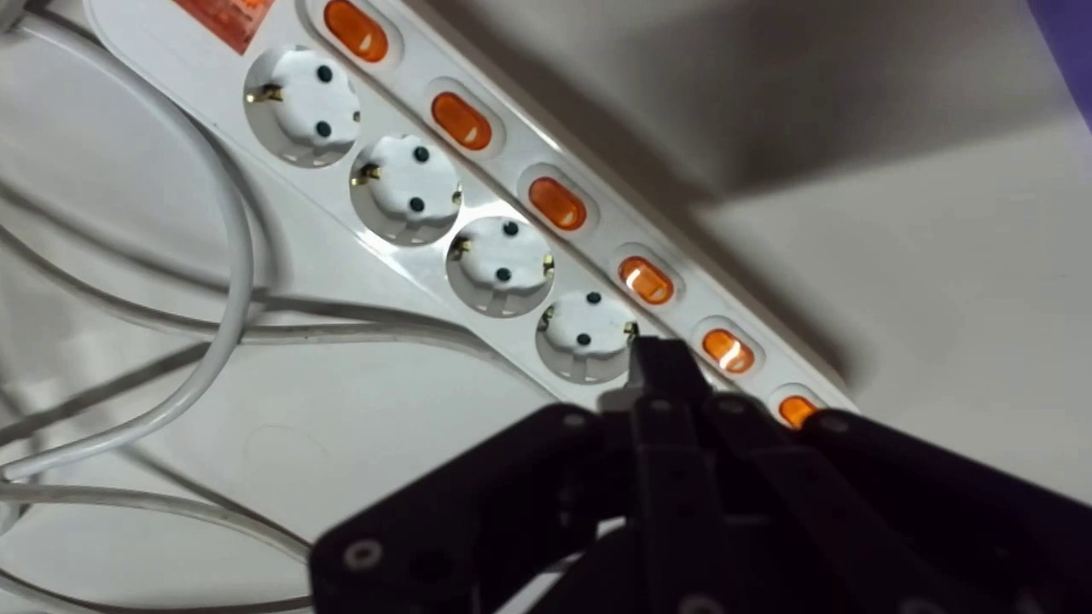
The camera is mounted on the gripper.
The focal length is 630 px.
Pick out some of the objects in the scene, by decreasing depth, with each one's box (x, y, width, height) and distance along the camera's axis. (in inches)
1. white cable: [0, 15, 254, 465]; 9.9 in
2. white power strip: [85, 0, 772, 420]; 8.0 in

